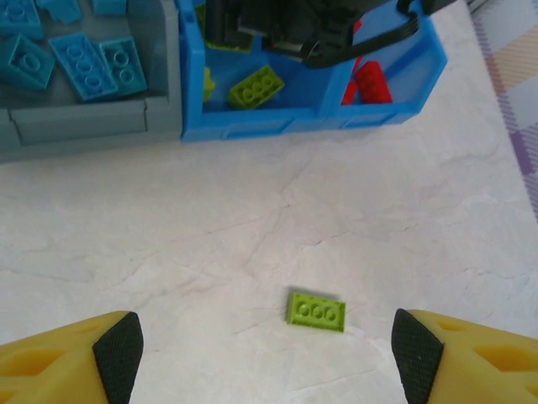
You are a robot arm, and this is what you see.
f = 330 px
If I tell someone standing where the camera is to look left of the green lego at (314, 311) to find the blue brick at (85, 67), is that correct advice?

yes

To get the blue brick at (85, 67) more centred, should the arm rotate the camera a bit right?

no

Swiping the green lego at (314, 311) away from the gripper: left or right, from the camera's view?

right

